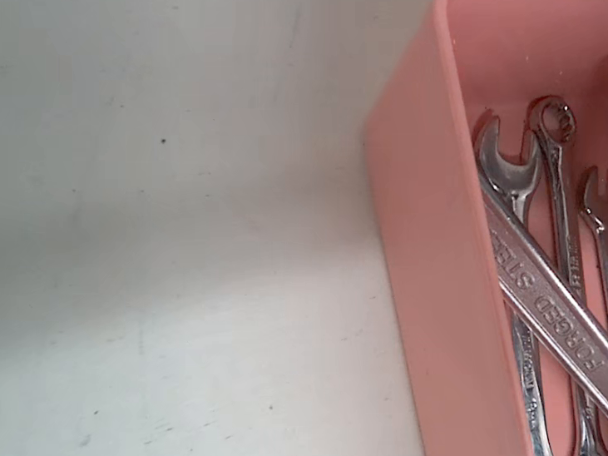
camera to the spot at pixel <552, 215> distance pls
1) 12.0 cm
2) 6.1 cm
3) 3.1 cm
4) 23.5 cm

4)

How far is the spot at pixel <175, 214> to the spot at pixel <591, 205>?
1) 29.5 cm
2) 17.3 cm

2)

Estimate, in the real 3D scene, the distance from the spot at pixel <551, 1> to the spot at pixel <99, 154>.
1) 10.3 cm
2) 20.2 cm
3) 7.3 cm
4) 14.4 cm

4)

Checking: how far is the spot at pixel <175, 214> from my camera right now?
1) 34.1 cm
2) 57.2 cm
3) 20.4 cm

3)

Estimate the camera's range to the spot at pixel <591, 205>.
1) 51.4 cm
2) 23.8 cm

2)

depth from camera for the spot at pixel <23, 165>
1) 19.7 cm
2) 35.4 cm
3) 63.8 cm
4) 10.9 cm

1)

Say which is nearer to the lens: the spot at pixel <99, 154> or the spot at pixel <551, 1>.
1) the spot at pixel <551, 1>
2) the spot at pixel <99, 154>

1)

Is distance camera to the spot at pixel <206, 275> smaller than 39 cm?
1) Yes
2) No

1)

